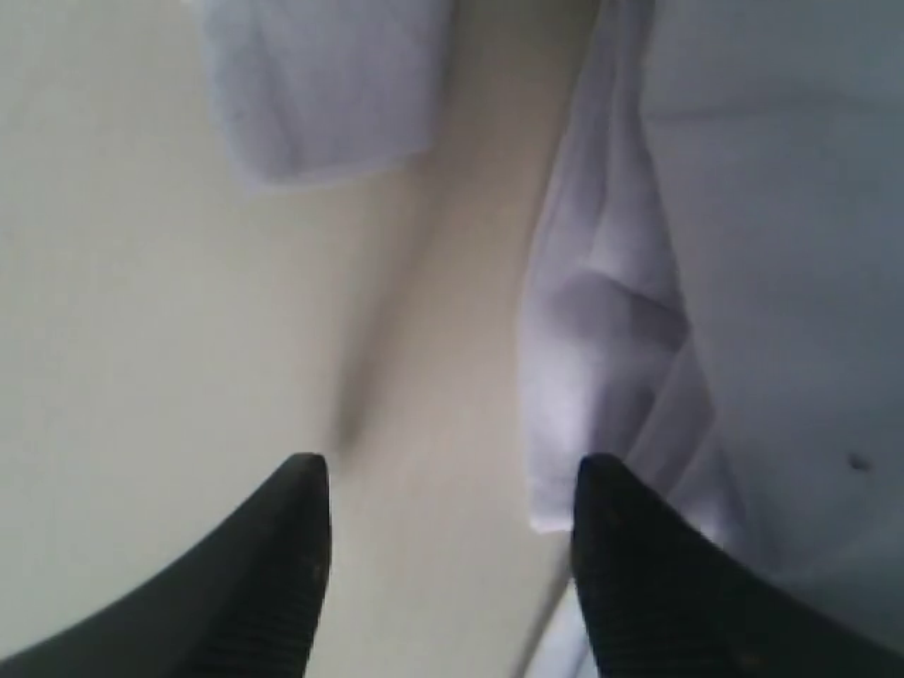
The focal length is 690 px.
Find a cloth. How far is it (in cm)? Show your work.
Pixel: (325, 85)
Edge pixels: (211, 93), (439, 93)
Apparent size = 439 - 211 = 228 px
Actual size ≈ 4.4 cm
Distance = focal length × actual size / apparent size = 690 × 4.4 / 228 = 13.3 cm
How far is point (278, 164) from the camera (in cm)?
13.5
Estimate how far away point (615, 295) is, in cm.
13.4
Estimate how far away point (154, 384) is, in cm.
13.7
